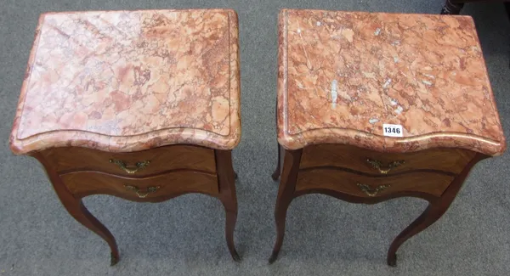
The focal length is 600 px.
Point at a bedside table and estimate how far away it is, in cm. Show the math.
Pixel: (133, 109)
Edges: (18, 106), (237, 111)
Size in the image = sqrt((237 - 18)^2 + (111 - 106)^2) = 219 px
Real size: about 42.9 cm
Distance = focal length * real size / size in the image = 600 * 42.9 / 219 = 117.5 cm
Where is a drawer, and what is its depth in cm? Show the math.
Pixel: (132, 160)
Edges: (47, 160), (213, 160)
Size in the image = 213 - 47 = 166 px
Real size: about 32.3 cm
Distance = focal length * real size / size in the image = 600 * 32.3 / 166 = 116.7 cm
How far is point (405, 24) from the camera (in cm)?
125.4
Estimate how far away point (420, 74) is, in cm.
117.7
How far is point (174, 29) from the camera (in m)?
1.243
